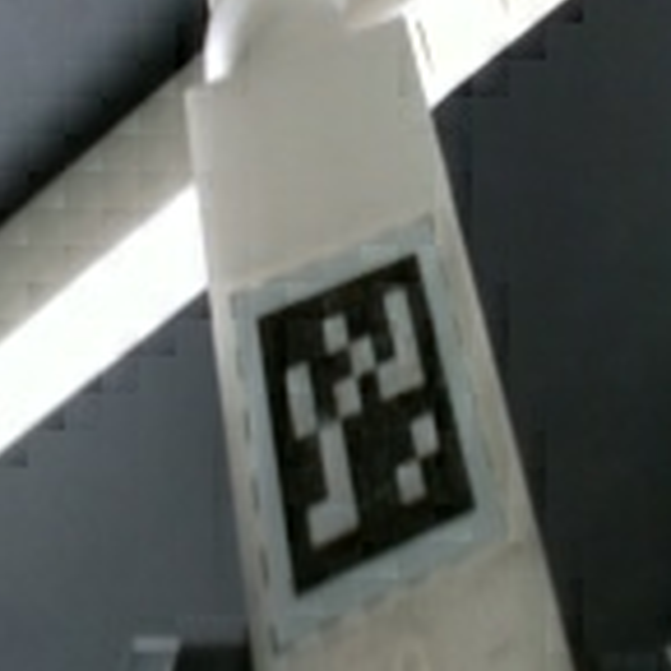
Depth difference? point <474, 238> vs. point <404, 566>. [inches] Answer: 7.1 inches
Depth difference? point <608, 312> vs. point <145, 141>. [inches] Answer: 3.1 inches
Depth difference? point <590, 113> vs. point <178, 25>. [inches] Answer: 1.3 inches
